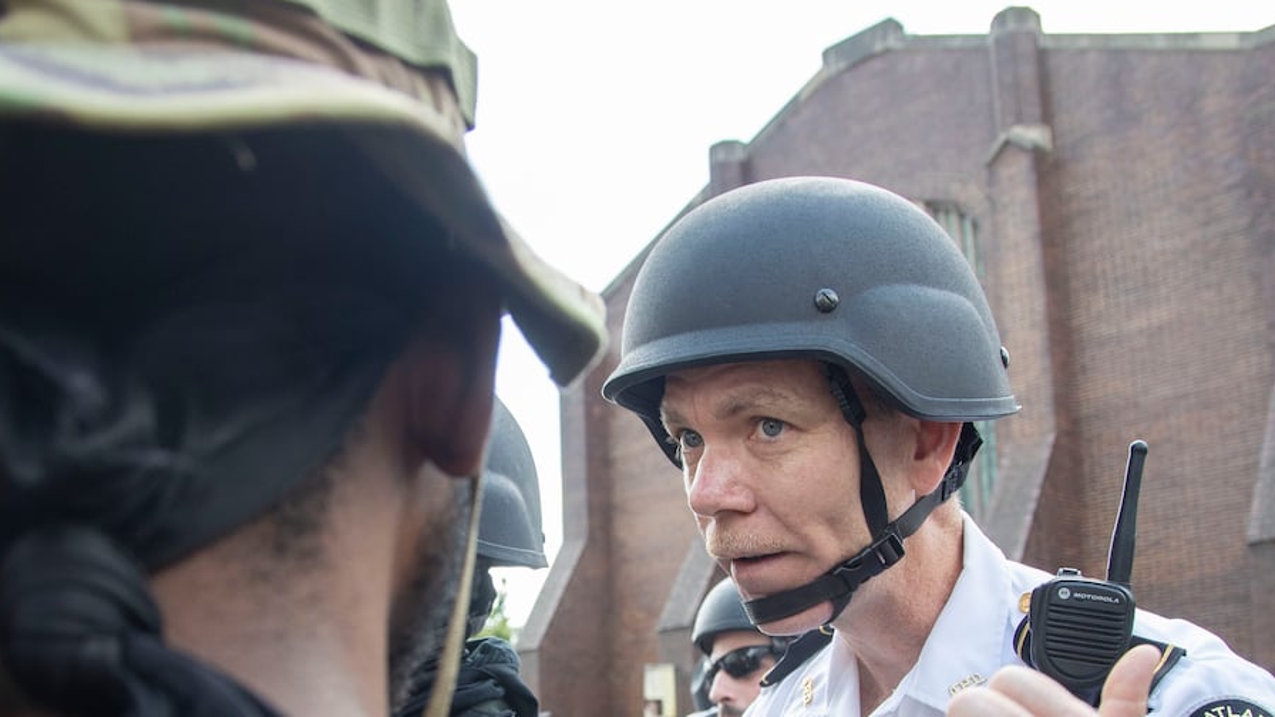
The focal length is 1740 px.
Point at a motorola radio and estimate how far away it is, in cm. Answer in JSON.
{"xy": [1087, 606], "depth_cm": 112.8}
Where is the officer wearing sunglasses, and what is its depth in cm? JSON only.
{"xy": [729, 700], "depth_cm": 290.3}
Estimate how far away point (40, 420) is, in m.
0.631
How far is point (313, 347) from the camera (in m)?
0.668
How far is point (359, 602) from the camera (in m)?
0.686
